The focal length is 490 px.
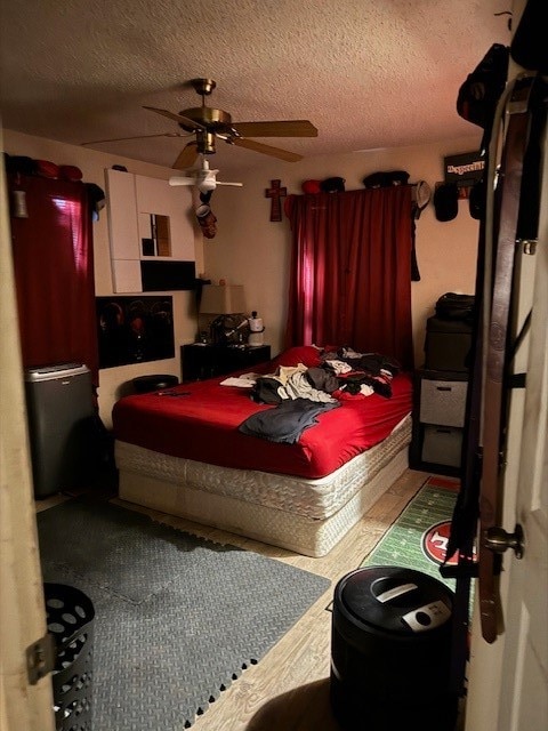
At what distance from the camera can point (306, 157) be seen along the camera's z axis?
14.9ft

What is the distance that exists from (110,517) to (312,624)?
1538 millimetres

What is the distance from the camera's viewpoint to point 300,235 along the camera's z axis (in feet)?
15.2

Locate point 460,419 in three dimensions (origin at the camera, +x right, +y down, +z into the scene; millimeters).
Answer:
(1372, 399, 3574)

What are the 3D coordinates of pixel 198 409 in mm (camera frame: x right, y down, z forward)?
(-468, 271, 3000)

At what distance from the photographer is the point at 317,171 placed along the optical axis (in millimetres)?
4586

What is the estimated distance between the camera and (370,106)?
10.3 feet

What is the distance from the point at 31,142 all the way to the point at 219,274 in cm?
218

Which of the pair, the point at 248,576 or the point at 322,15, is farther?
the point at 248,576

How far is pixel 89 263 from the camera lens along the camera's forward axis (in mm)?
4047

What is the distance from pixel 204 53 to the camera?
2.36 m

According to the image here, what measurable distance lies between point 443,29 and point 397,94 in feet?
2.52

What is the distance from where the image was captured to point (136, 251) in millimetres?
4500

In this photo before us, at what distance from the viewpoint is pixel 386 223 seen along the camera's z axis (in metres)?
4.24

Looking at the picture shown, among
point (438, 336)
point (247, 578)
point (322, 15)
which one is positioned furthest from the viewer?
point (438, 336)

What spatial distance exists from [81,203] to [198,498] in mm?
2559

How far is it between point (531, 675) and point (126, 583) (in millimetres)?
2097

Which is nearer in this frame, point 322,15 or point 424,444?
point 322,15

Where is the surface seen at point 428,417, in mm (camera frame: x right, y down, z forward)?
(1184, 397, 3721)

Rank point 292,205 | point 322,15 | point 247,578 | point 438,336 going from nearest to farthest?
1. point 322,15
2. point 247,578
3. point 438,336
4. point 292,205

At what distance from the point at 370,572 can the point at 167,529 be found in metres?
1.60

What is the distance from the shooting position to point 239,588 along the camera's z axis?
7.76 ft

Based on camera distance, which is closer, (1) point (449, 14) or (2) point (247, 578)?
(1) point (449, 14)
